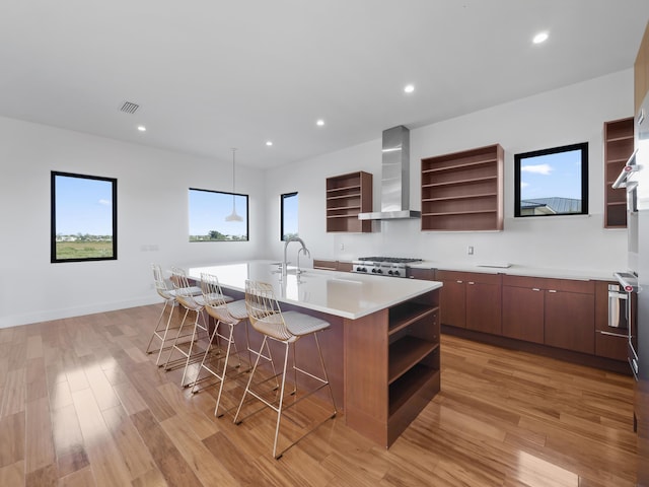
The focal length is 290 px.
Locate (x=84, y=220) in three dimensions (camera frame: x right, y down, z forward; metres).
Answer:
(-4.08, -0.39, 4.85)

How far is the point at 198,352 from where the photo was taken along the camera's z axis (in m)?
3.24

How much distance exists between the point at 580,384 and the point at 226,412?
3.04 m

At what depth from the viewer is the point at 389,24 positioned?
2.37 m

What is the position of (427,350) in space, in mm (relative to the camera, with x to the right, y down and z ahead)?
(798, 830, 2213)

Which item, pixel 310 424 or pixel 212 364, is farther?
pixel 212 364

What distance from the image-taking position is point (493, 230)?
369 centimetres

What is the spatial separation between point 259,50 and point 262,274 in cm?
217

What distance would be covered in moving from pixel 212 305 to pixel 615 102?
15.1 ft

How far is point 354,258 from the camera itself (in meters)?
5.51

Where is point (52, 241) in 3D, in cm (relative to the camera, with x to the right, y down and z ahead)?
(-431, -2, 451)

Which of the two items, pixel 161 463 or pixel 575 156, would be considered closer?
pixel 161 463

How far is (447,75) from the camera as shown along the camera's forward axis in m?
3.10

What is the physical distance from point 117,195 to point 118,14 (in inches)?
143

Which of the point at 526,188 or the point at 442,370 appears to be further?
the point at 526,188

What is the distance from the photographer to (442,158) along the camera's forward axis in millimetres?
4195

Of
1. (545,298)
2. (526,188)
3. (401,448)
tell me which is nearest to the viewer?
(401,448)

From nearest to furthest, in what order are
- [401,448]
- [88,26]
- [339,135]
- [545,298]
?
[401,448]
[88,26]
[545,298]
[339,135]

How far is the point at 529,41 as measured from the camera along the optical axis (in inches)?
100

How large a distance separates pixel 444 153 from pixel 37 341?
6029 millimetres

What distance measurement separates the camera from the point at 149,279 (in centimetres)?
545

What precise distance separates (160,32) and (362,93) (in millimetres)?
2148

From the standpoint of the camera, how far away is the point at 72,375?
269 centimetres
